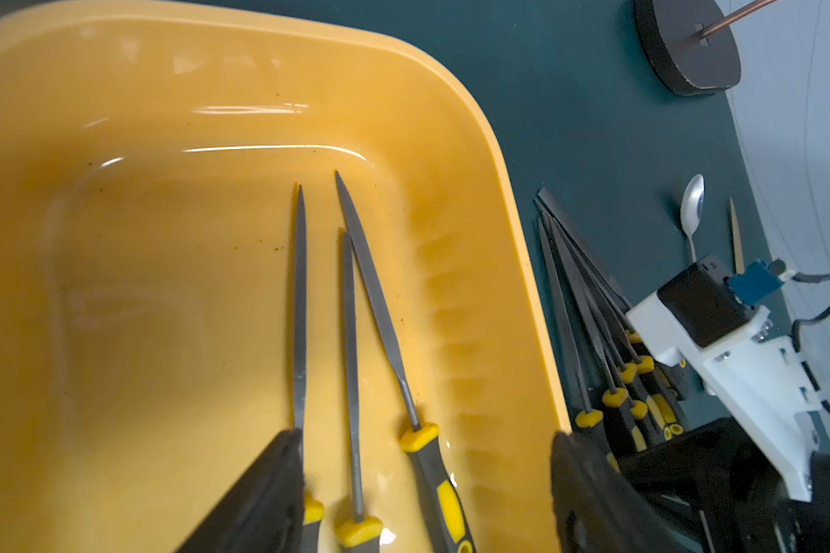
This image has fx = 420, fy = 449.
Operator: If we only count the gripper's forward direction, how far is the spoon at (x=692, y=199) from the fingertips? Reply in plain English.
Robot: The approach-axis offset between the TCP and the spoon at (x=692, y=199) is 282 millimetres.
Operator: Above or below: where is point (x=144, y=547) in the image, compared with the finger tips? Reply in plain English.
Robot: In the image, point (x=144, y=547) is below the finger tips.
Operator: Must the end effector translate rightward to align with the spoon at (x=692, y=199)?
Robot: yes
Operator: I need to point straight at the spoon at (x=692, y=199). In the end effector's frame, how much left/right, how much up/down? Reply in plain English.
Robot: To center the spoon at (x=692, y=199) on the tool axis, the gripper moves 234 millimetres right and 63 millimetres down.
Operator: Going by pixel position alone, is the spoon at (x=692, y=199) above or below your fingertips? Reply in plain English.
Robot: In the picture, the spoon at (x=692, y=199) is above the fingertips.
